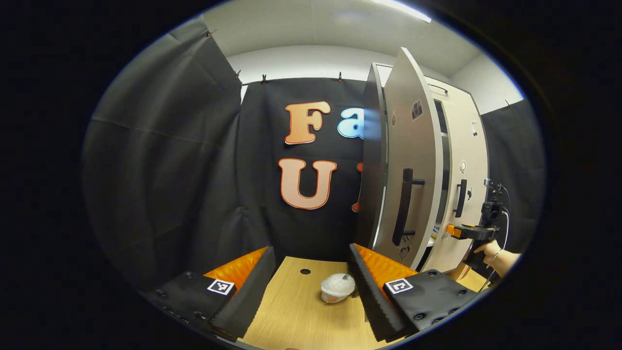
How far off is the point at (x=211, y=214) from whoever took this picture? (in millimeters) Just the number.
607
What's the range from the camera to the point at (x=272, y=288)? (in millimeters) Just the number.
546
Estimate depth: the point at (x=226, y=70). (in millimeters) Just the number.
581
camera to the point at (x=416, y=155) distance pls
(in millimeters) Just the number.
245
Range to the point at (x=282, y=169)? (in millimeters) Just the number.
825
